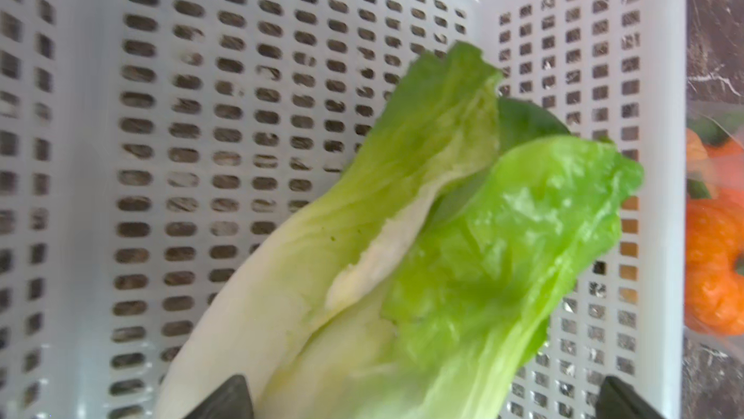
gap between jaw tips and the ribbed orange round at column 731, row 303? Measure in inches. Tell me briefly. 8 inches in a straight line.
How far apart sideways are the gripper tips and the white perforated basket at column 175, row 29, and in what direction? Measure in inches. Tell me briefly. Roughly 4 inches to the left.
I need the approach-axis distance from the fingertips to the white perforated basket at column 175, row 29. Measure in inches. Tell me briefly. Still 4 inches.
